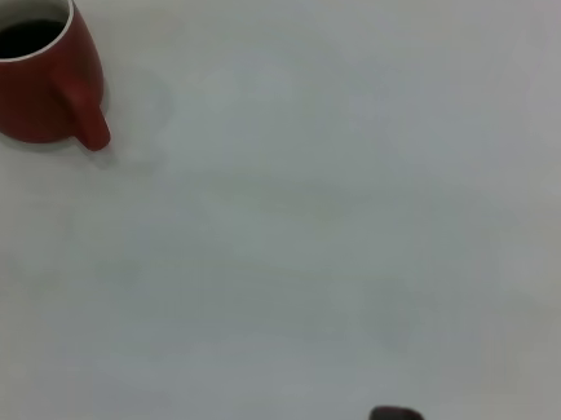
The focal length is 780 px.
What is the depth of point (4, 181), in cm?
57.7
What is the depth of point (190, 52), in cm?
63.5
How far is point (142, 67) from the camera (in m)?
0.63
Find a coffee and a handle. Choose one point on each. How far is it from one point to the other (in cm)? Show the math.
Coffee: at (21, 39), depth ~ 57.4 cm
Handle: at (82, 100), depth ~ 54.3 cm
Gap across the image ~ 7.0 cm
Depth gap = 57.4 - 54.3 = 3.1 cm
Straight-line distance = sqrt(gap across the image**2 + depth gap**2) = sqrt(7.0**2 + 3.1**2) = 7.7 cm
